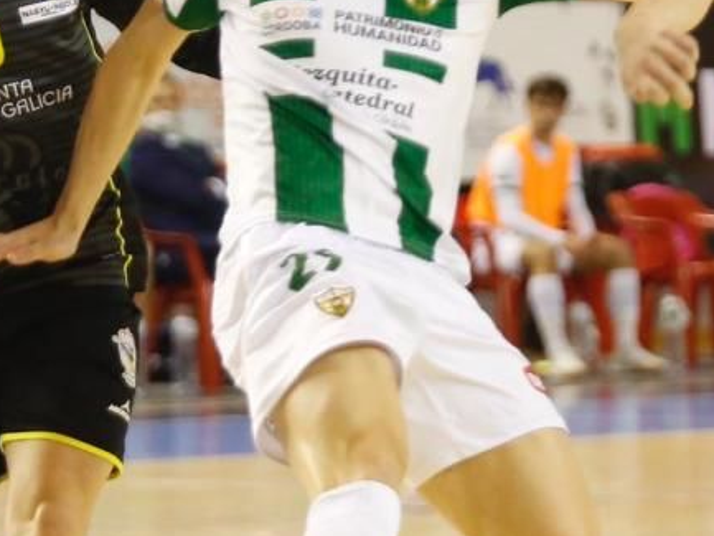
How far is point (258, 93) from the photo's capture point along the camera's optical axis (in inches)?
254

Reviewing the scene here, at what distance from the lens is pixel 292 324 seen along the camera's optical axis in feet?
20.2

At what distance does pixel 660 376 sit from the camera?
22.7 m

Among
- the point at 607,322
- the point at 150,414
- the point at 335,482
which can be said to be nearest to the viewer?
the point at 335,482

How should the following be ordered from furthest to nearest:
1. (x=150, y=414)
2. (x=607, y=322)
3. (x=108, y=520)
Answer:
(x=607, y=322)
(x=150, y=414)
(x=108, y=520)

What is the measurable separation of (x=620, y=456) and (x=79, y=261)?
9.47 metres

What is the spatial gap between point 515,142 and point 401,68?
16356 millimetres

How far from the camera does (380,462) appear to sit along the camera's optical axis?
235 inches

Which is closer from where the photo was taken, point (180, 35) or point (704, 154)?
point (180, 35)

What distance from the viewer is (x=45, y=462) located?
6716 millimetres

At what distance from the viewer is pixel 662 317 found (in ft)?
79.8

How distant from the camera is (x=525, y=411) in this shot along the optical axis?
6243mm

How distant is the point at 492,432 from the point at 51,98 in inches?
52.6

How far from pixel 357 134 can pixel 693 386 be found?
15466 mm

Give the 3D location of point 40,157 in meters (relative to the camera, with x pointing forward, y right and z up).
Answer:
(7.02, -0.63, 0.22)

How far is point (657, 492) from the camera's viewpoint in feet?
47.1

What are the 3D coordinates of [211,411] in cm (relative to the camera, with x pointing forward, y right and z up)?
(2024, -83, -82)

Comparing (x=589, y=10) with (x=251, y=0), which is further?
(x=589, y=10)

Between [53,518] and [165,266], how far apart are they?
15.2 m

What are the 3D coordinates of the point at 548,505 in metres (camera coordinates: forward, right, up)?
(6.19, 0.34, -0.42)

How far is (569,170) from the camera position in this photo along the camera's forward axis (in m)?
23.0

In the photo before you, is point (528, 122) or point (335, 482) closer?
point (335, 482)

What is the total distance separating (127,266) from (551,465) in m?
1.29
